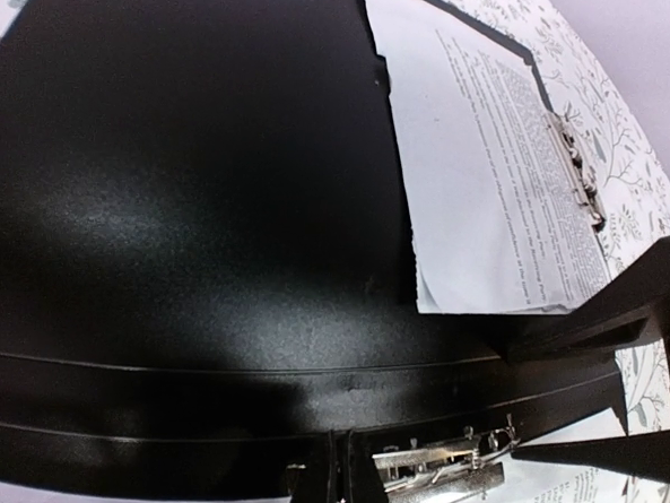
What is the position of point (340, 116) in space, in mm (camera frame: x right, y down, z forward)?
(2, -54, 149)

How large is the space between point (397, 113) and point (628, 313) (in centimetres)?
12.5

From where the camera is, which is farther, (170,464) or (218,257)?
(218,257)

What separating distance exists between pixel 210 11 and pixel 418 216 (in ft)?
0.41

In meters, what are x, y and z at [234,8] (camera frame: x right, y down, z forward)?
(-0.045, -0.109, 0.146)

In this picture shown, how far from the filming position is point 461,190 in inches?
6.47

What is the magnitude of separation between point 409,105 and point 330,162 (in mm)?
58

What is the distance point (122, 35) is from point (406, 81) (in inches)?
5.11

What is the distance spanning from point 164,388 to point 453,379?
10.0cm

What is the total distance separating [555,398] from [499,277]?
67 millimetres

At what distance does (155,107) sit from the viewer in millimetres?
118

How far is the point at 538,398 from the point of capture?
149mm

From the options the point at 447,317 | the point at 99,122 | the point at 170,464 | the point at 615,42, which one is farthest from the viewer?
the point at 615,42

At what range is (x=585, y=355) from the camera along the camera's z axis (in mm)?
174

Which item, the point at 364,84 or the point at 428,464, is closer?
the point at 428,464

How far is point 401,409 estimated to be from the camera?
0.12 metres

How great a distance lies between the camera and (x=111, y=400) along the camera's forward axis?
8.7 centimetres

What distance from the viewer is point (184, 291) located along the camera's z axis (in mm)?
105

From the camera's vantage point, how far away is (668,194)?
0.35m

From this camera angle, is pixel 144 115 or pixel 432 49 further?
pixel 432 49

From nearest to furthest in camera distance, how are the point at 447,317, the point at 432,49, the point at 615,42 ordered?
the point at 447,317 → the point at 432,49 → the point at 615,42

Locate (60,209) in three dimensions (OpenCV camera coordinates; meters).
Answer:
(-0.082, -0.013, 0.095)

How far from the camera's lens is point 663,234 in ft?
0.98
